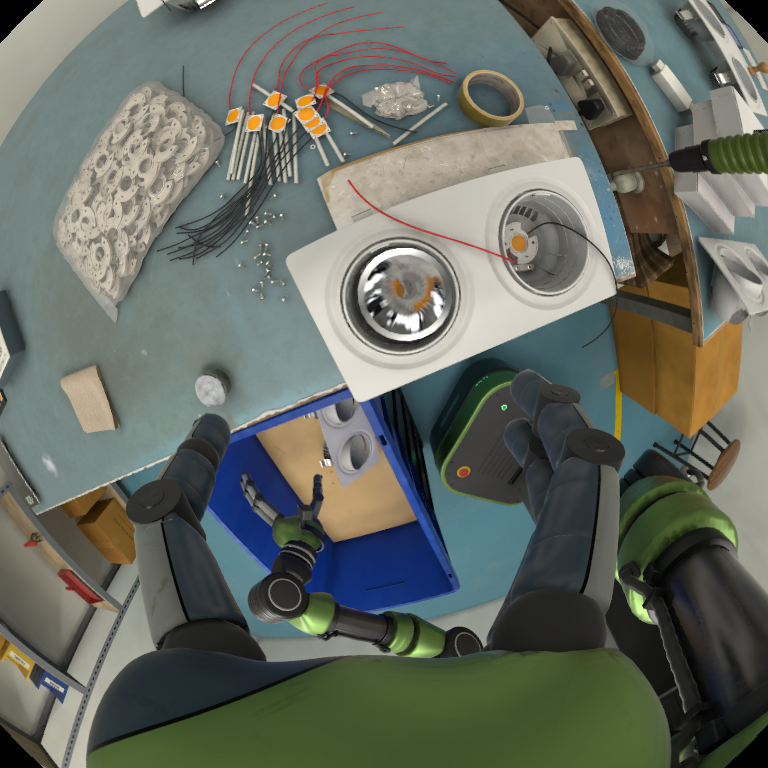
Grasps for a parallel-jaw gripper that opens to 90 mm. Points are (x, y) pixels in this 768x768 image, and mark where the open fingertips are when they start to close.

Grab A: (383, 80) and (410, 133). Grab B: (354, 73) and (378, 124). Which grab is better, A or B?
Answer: A

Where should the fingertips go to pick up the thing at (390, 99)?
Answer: [[365, 102], [425, 111]]

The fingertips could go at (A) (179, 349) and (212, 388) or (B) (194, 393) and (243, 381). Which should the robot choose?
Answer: B

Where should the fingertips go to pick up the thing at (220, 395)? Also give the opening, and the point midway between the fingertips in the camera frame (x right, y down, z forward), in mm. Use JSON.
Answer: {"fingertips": [[200, 364], [233, 404]], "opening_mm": 60, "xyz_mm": [-191, 1, 317]}

